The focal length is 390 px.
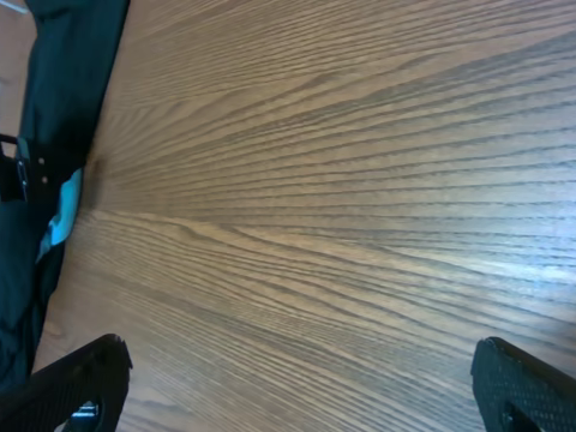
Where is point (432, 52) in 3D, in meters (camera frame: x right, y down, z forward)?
(0.088, -0.100, 0.233)

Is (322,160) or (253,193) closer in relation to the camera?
(322,160)

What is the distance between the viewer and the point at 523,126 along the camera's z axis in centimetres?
19.6

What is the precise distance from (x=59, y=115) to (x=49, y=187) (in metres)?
0.151

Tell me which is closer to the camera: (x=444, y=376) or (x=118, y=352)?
(x=118, y=352)

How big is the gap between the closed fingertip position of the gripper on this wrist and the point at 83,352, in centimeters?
4.7

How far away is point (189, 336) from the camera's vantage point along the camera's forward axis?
1.140 ft

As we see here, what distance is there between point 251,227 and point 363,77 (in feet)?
0.460

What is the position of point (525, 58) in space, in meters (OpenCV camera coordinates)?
(0.125, -0.083, 0.199)

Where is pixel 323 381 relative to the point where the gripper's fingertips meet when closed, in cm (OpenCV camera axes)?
(2.1, 7.4, 16.0)

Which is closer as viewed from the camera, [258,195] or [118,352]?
[118,352]

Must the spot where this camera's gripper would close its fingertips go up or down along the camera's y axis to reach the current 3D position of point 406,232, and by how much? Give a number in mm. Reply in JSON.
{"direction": "up", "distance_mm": 25}

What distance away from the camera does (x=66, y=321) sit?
0.509m

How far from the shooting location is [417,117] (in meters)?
0.234

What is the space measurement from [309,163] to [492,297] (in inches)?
5.85

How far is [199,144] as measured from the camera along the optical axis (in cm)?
37.1

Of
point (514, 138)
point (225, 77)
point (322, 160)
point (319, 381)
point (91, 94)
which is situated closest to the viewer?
point (514, 138)

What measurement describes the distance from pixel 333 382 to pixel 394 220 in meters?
0.112

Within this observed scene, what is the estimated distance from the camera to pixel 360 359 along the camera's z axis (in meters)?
0.240

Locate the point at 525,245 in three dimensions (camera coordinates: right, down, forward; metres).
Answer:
(0.118, 0.015, 0.190)

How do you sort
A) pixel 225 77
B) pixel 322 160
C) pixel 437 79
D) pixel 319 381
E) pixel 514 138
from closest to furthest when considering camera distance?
1. pixel 514 138
2. pixel 437 79
3. pixel 319 381
4. pixel 322 160
5. pixel 225 77

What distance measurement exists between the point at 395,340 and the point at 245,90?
235mm

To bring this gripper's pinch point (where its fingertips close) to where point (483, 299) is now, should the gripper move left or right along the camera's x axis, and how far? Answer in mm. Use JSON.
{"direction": "right", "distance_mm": 99}

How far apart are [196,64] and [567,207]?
0.341 m

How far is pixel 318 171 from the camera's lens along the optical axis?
27.7 cm

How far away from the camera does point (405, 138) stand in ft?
0.780

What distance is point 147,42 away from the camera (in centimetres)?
46.0
